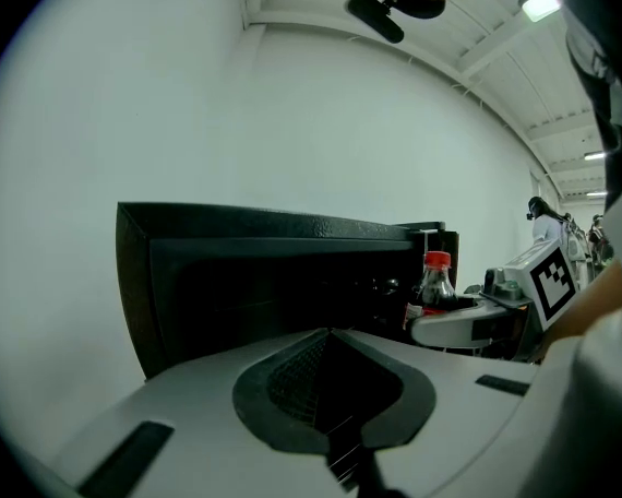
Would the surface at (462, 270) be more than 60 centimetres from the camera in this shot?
Yes

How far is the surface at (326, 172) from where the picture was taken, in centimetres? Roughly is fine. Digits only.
64

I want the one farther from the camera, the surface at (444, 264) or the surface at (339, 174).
surface at (339, 174)

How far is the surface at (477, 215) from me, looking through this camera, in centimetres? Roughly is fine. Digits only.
98

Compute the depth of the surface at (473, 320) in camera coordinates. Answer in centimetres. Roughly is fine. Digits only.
10

